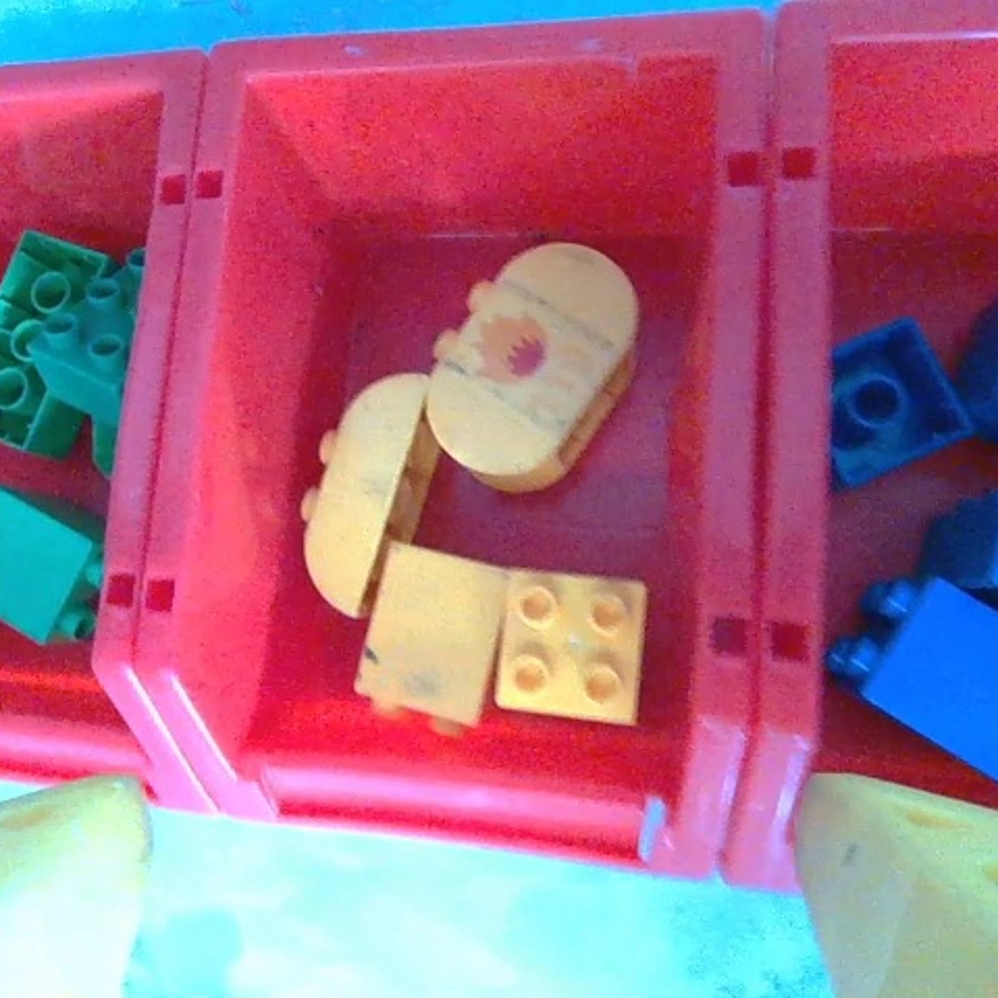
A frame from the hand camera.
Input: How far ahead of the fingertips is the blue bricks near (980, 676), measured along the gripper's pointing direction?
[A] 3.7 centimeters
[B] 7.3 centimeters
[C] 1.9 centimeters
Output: [B] 7.3 centimeters
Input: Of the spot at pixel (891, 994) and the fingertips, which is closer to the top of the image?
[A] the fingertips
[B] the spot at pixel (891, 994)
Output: [A] the fingertips
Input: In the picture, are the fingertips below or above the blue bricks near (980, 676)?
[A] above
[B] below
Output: [B] below
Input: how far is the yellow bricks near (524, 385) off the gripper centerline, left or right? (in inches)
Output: 0.5 inches right
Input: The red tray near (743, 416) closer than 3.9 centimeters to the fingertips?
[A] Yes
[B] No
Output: [B] No
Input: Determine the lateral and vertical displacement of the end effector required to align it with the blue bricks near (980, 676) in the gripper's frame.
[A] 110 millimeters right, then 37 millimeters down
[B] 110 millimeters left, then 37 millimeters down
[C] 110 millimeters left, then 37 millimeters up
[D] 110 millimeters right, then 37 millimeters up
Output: [A] 110 millimeters right, then 37 millimeters down
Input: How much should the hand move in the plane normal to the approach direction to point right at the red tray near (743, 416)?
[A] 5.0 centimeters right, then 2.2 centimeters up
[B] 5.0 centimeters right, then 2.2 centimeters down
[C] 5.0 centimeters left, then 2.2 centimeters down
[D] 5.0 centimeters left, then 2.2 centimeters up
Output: [A] 5.0 centimeters right, then 2.2 centimeters up
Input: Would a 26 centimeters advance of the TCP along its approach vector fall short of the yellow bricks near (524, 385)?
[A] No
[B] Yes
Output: [A] No
